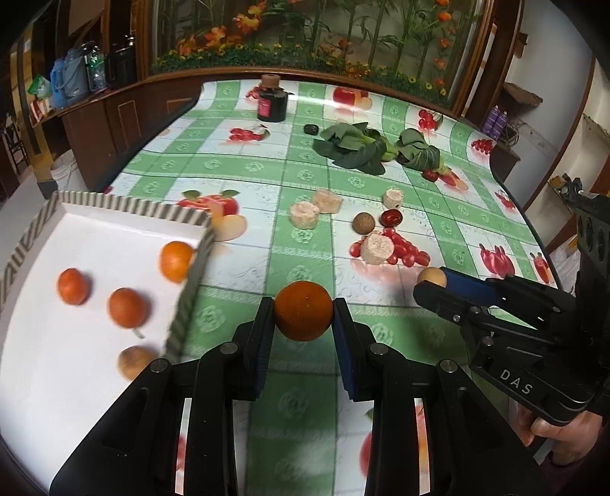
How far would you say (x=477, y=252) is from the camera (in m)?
0.258

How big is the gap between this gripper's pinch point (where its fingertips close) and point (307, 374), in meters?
0.056

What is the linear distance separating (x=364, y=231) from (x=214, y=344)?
17.4 cm

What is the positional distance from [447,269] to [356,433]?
0.458 feet

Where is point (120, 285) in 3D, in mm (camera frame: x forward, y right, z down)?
(155, -156, 31)

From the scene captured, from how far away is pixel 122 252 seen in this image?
0.173 m

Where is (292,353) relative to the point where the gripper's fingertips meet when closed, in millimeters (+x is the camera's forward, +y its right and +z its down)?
(27, -7, 40)

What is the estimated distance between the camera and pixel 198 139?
325 mm

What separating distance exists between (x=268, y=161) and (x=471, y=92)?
160.7 cm

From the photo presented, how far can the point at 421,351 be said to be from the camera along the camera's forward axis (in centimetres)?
16.8

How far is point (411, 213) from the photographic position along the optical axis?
0.911ft

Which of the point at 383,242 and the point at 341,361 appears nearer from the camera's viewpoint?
the point at 341,361

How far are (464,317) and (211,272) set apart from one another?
0.627ft

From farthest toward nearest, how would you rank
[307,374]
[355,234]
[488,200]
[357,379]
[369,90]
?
[369,90] → [488,200] → [355,234] → [307,374] → [357,379]

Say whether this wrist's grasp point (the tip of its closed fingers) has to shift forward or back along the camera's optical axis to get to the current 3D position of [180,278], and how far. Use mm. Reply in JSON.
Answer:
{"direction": "forward", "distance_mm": 28}

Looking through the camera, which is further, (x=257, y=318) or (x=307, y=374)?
(x=307, y=374)

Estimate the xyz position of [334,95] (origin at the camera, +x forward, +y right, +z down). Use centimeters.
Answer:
(43.6, 7.1, -34.1)

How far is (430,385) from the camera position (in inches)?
2.42

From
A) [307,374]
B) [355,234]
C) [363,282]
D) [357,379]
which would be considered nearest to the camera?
[357,379]

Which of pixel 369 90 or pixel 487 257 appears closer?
pixel 487 257

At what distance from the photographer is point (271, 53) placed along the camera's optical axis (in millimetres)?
867

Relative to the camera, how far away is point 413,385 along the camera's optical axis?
63 millimetres

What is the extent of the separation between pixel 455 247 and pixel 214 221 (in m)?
0.287

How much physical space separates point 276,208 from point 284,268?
2.98 inches

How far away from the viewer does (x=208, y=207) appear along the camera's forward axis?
0.767ft

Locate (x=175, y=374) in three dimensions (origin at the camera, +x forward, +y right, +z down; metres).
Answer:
(0.066, -0.045, 0.044)

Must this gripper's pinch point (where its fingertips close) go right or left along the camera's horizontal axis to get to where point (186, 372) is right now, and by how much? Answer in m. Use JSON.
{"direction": "left", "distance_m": 0.041}
